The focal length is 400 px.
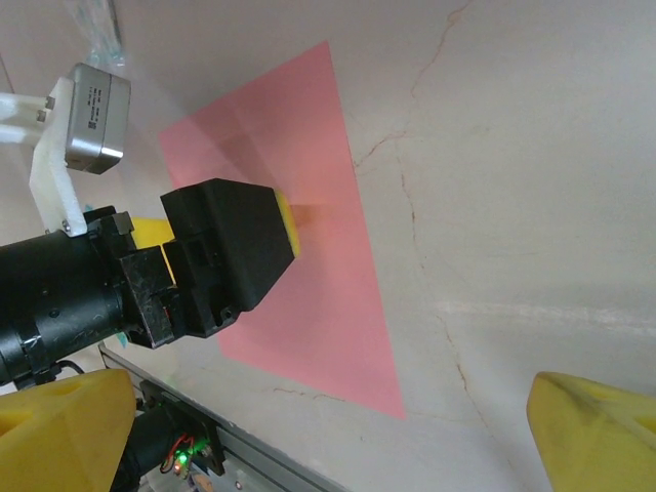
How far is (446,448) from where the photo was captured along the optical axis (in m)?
0.20

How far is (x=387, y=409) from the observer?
0.737ft

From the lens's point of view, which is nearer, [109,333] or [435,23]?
[435,23]

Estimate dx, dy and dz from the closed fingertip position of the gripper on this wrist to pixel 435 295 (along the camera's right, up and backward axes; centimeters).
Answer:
(4.7, 1.2, -8.6)

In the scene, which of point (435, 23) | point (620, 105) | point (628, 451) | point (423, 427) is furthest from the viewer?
point (423, 427)

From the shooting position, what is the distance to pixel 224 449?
1.420ft

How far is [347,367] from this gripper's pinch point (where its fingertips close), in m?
0.15

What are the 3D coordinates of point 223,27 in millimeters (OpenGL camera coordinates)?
(-57, 123, -225)

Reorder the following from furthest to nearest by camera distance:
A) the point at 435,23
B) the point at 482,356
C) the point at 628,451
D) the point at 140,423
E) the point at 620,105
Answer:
1. the point at 140,423
2. the point at 482,356
3. the point at 435,23
4. the point at 620,105
5. the point at 628,451

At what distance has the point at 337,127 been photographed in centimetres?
19.0

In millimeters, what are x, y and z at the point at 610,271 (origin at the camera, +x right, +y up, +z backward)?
(92, -8, -129)

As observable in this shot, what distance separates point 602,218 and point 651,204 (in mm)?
13

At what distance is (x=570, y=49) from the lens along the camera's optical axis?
0.12 m

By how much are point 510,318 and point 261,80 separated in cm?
17.0

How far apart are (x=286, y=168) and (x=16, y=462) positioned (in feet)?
0.59

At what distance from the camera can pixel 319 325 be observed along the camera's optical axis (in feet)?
0.81

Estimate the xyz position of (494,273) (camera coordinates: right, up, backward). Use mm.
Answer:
(66, -11, -156)

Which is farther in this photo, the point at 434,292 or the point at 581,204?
the point at 434,292

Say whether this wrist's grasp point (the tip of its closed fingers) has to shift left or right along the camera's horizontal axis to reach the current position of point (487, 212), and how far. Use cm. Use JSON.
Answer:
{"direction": "right", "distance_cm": 5.9}

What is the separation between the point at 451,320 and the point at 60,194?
0.575 ft

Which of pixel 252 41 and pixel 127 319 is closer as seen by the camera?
pixel 127 319

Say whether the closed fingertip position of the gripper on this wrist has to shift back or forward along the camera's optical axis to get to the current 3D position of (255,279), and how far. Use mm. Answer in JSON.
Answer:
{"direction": "forward", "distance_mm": 86}

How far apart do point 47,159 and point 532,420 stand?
0.20m

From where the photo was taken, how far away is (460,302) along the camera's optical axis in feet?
0.56

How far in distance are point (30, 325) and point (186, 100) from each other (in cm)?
17.8

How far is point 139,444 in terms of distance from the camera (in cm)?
44.4

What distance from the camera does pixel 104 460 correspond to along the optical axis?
8.3cm
